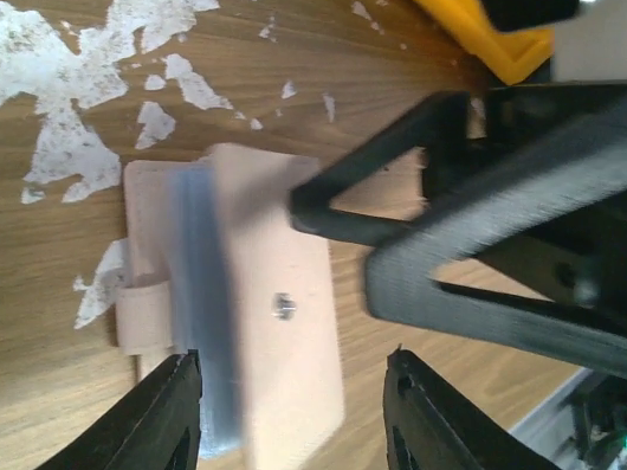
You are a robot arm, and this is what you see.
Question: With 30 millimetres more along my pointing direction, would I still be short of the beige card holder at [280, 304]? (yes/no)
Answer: yes

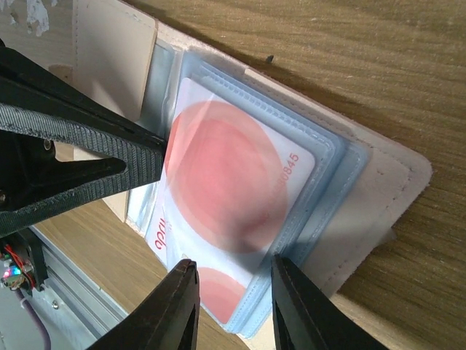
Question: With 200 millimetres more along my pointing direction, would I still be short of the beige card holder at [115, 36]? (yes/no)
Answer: no

